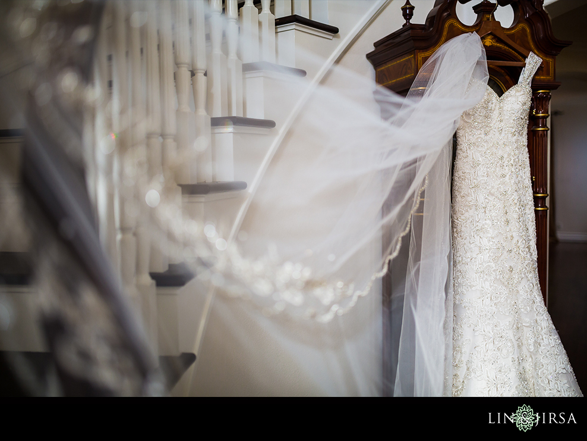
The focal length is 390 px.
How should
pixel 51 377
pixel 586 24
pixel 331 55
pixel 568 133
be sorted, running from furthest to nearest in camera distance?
pixel 568 133 > pixel 586 24 > pixel 331 55 > pixel 51 377

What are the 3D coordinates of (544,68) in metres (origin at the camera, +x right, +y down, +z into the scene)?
(1.05, -0.63, 1.64)

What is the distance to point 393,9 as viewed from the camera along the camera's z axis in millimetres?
1925

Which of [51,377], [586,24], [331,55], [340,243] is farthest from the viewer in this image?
[586,24]

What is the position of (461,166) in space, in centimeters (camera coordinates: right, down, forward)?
(67, -21, 156)

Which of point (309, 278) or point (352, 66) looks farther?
point (352, 66)

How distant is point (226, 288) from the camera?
4.52 ft

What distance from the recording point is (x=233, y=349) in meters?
1.52

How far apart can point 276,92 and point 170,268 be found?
31.3 inches

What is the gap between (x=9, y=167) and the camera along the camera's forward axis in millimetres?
1117

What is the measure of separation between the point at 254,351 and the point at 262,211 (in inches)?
22.0

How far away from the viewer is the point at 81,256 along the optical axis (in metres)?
1.06

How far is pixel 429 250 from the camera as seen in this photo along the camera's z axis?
1.41 m

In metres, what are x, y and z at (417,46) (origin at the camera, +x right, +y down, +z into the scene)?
(0.48, -0.67, 1.51)

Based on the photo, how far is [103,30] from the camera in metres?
1.05

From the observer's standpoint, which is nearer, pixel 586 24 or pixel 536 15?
pixel 536 15

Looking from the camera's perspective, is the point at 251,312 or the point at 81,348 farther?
the point at 251,312

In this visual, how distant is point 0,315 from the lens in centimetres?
107

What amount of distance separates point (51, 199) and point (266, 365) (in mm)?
1004

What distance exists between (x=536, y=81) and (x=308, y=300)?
1.30 m

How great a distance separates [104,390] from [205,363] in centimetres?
39

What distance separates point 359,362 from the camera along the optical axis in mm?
1759

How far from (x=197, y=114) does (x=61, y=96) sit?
38 cm
